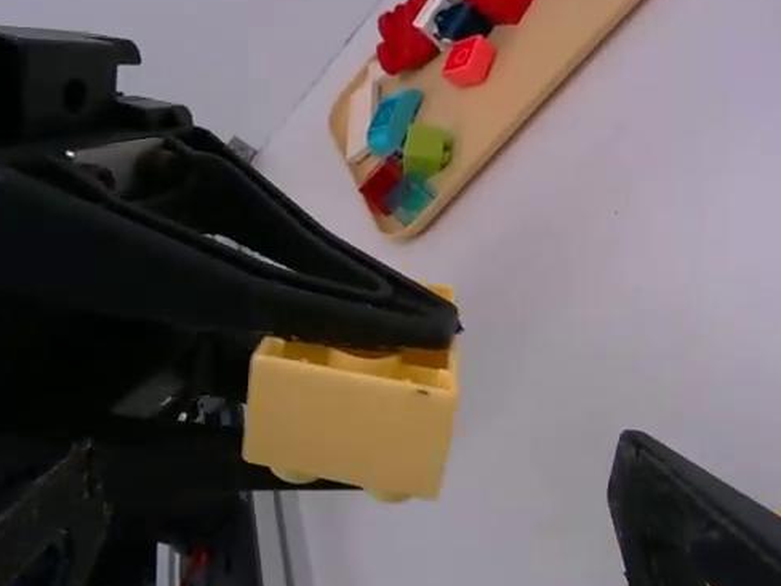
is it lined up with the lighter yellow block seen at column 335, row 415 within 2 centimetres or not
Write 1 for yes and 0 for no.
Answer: 1
